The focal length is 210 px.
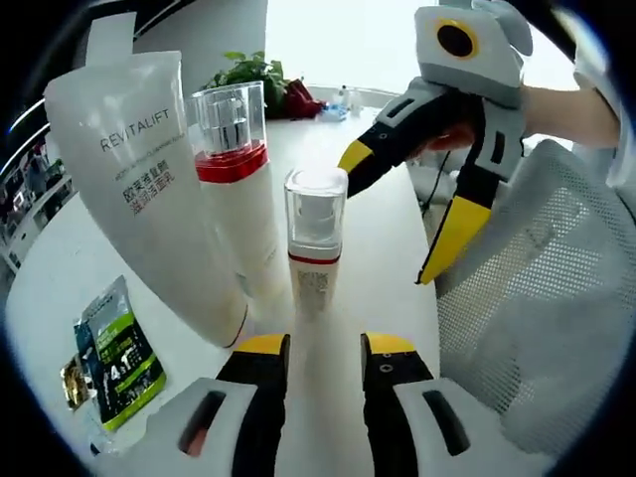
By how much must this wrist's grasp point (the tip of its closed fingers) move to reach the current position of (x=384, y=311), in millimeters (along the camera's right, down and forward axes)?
(58, 15, 51)

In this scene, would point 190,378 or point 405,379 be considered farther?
point 190,378

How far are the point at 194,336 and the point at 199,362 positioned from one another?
0.025m

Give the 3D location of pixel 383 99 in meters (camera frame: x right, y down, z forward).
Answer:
(0.609, -1.394, 1.720)

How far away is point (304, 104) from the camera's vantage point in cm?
77.7

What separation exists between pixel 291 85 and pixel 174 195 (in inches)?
37.35

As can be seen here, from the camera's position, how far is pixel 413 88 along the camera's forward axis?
0.119 meters

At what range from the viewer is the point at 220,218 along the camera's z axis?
0.106 m

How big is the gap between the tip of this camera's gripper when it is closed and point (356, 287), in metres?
0.078

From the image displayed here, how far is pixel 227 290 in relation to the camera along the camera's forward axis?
0.351ft

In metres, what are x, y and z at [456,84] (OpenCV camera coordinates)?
(0.094, -0.107, 0.094)

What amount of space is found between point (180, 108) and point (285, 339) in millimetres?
119

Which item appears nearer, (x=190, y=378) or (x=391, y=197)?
(x=190, y=378)

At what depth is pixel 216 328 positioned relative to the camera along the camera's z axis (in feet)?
0.328

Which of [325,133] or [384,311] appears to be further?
[325,133]

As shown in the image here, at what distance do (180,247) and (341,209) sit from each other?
7.2cm

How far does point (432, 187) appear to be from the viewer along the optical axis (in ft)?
3.842

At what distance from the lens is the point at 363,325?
165 millimetres

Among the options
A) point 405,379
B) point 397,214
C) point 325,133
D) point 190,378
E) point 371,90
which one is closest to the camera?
point 405,379

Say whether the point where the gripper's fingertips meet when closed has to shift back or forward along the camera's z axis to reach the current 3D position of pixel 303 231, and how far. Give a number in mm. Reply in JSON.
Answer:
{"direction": "back", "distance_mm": 26}

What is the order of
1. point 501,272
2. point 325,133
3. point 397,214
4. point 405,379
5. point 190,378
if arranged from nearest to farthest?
point 405,379
point 190,378
point 501,272
point 397,214
point 325,133

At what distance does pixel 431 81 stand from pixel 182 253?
0.189 meters

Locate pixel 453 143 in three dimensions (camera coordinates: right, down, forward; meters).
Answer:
(0.111, -0.080, 0.139)

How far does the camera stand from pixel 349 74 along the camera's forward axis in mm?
1676

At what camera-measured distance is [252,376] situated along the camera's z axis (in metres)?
0.066

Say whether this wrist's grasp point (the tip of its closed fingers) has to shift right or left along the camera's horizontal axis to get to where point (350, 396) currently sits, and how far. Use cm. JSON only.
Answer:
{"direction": "right", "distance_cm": 2.3}

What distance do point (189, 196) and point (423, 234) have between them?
266mm
